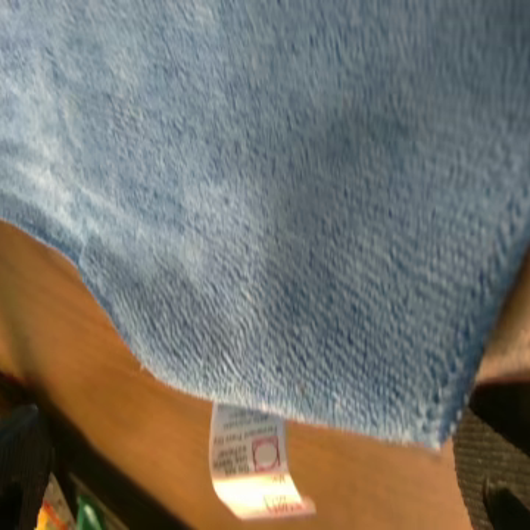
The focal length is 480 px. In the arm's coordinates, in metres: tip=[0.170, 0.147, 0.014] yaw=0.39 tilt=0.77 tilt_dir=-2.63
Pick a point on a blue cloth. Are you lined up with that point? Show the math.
Blue cloth: pixel (284, 161)
Spot straight below the gripper: (305, 386)
Offset right in the picture ≈ -0.018 m
Offset up in the picture ≈ 0.046 m
Picture right, in the arm's axes = (cos(yaw), sin(yaw)) = (cos(0.39), sin(0.39)) = (0.925, 0.380)
Picture up, in the arm's axes = (-sin(yaw), cos(yaw)) = (-0.380, 0.925)
Move = offset right × picture right + offset up × picture up = -0.018 × (0.925, 0.380) + 0.046 × (-0.380, 0.925) = (-0.034, 0.036) m
Target = tip + move = (0.170, 0.147) + (-0.034, 0.036) = (0.136, 0.183) m
Length of the move = √((-0.034)² + 0.036²) = 0.050 m
Lined up (within 0.02 m)? 0.050 ≥ 0.02, so no
